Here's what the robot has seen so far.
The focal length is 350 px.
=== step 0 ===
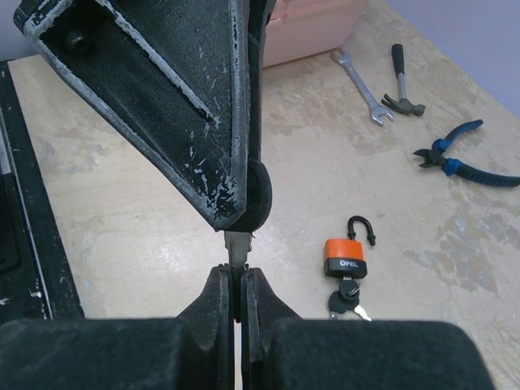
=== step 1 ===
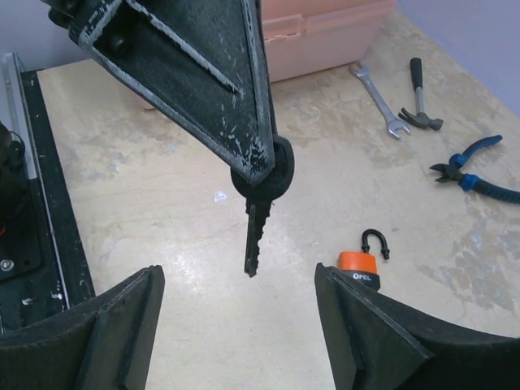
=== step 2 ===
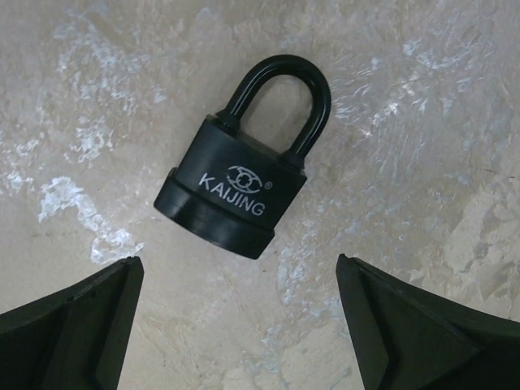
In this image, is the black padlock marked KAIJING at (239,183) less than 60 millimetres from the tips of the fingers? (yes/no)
yes
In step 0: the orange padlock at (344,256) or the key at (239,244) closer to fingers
the key
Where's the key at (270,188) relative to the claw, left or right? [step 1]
right
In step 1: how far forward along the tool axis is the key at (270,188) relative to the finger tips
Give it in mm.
20 millimetres
